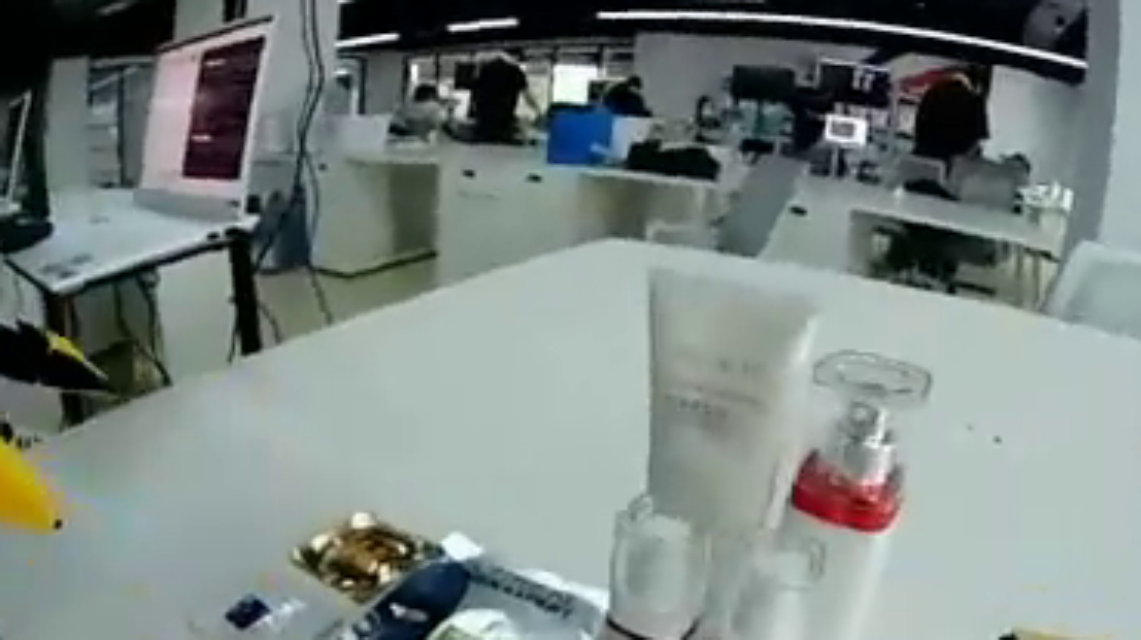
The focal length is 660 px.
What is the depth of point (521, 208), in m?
2.84
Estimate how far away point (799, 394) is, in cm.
21.3
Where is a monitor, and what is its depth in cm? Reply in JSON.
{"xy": [205, 106], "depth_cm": 65.8}
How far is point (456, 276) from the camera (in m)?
3.12
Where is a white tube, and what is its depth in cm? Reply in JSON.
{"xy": [728, 344], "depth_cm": 21.8}
